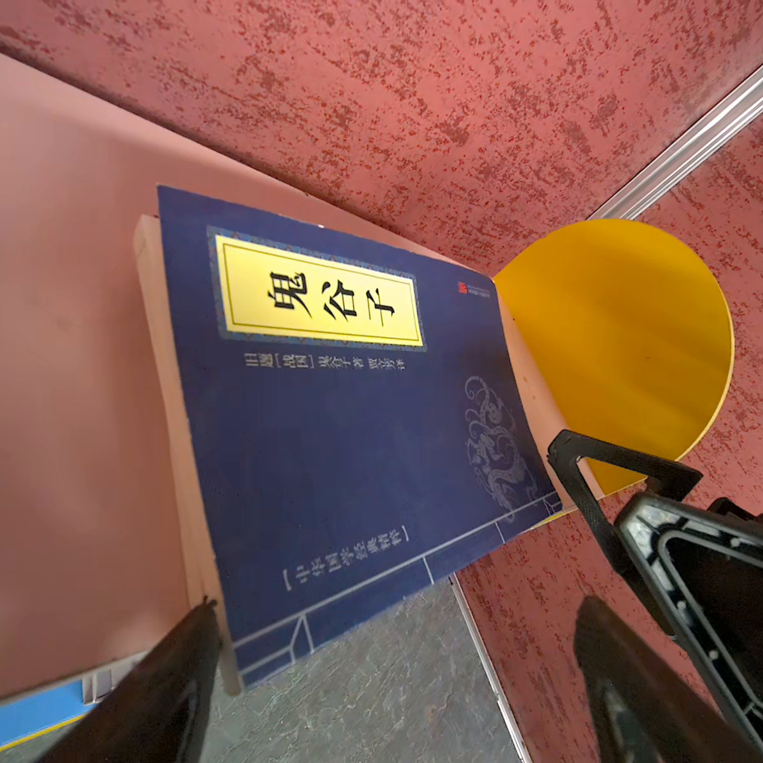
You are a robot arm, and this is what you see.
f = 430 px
In real life, the bigger of the yellow label and the navy book is the navy book.
The way the yellow label must go, vertically in the frame, to land at the navy book is down.
